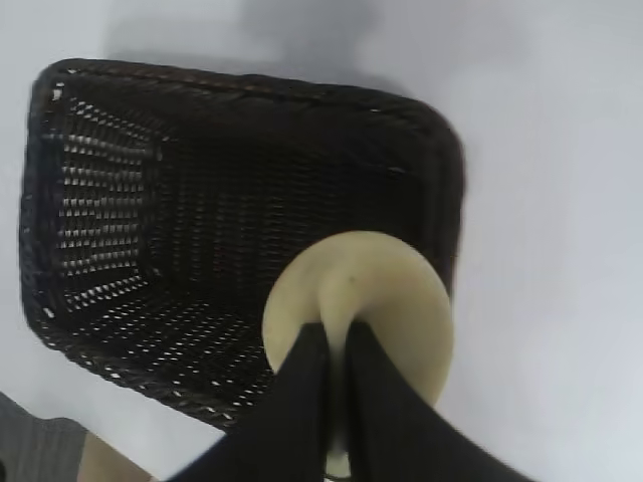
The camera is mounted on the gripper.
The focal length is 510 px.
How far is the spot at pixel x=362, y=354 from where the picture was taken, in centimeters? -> 10.0 cm.
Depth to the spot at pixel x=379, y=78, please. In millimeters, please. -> 361 mm.
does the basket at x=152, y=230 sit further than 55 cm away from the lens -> Nope.
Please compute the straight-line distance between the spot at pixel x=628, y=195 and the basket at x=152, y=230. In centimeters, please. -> 34.3 cm.
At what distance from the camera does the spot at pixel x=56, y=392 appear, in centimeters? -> 49.9 cm.
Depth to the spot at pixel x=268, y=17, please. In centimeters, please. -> 39.7 cm.
